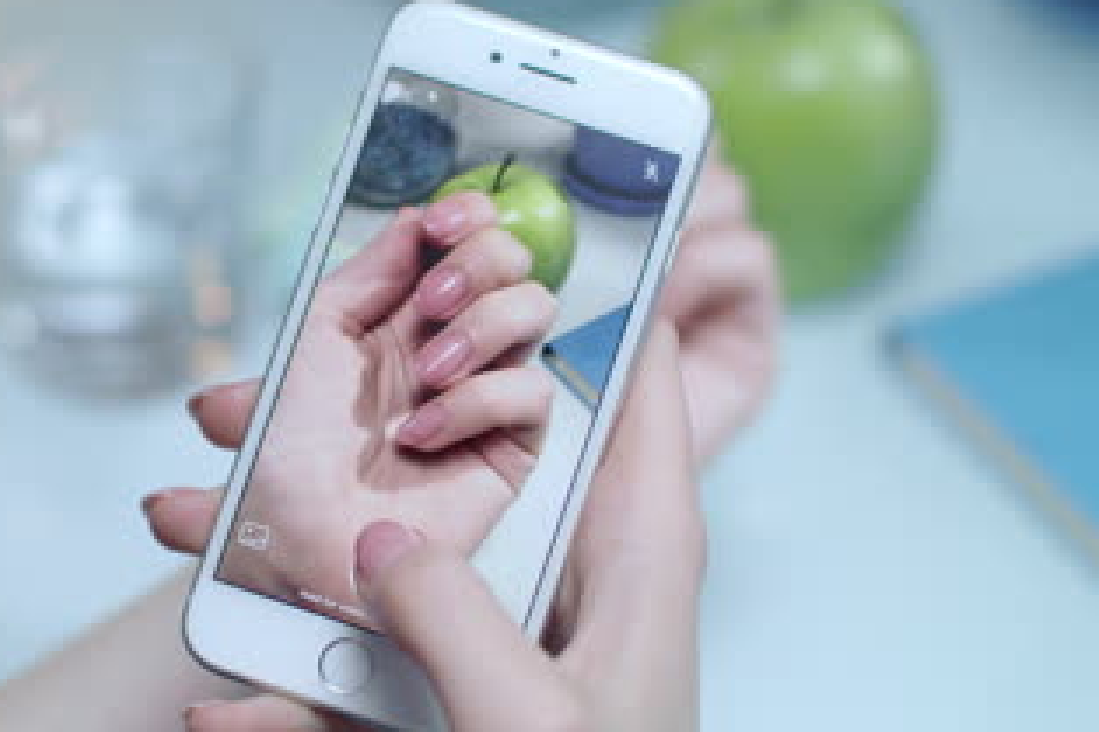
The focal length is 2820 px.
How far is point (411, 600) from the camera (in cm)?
48.9
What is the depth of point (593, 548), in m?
0.52
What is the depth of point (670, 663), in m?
0.51
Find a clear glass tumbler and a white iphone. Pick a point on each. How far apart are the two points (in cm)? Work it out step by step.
Clear glass tumbler: pixel (117, 211), depth ~ 77.7 cm
White iphone: pixel (446, 344), depth ~ 51.8 cm
Offset in the image plane ~ 9.5 cm
Depth offset = 77.7 - 51.8 = 25.9 cm
Straight-line distance = sqrt(offset in the image plane**2 + depth offset**2) = sqrt(9.5**2 + 25.9**2) = 27.6 cm
